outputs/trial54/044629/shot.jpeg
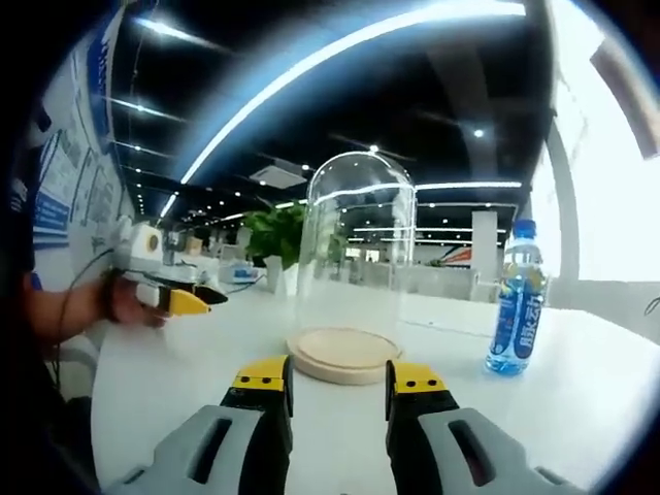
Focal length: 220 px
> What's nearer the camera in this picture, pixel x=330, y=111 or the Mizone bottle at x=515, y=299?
Mizone bottle at x=515, y=299
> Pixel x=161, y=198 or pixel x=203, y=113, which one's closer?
pixel x=203, y=113
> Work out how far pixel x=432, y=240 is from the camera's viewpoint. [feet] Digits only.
15.8
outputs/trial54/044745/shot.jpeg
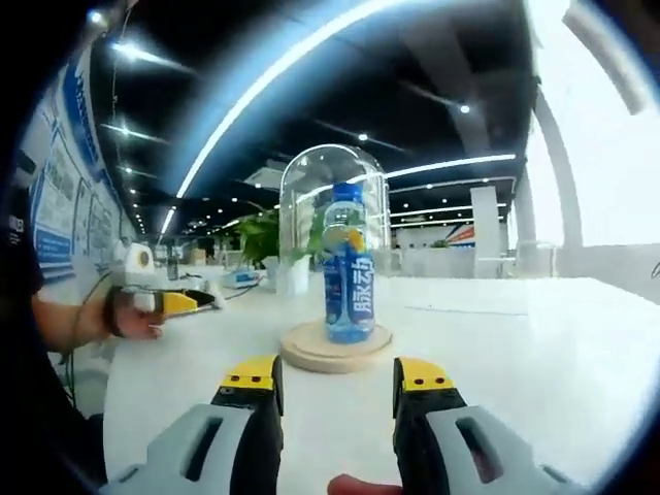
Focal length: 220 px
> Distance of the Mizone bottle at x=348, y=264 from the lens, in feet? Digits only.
0.9
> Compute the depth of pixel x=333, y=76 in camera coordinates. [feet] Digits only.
6.3
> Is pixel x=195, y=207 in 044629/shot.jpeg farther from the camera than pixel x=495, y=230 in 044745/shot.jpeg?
Yes.
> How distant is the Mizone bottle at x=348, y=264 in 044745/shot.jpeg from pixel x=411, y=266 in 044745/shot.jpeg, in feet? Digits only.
3.5
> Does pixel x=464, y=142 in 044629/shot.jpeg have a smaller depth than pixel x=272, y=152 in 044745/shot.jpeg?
Yes.
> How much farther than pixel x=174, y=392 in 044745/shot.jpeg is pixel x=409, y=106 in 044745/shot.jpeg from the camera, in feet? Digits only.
7.4
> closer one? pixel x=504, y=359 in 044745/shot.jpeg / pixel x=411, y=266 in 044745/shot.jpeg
pixel x=504, y=359 in 044745/shot.jpeg
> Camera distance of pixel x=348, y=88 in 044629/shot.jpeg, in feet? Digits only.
6.8
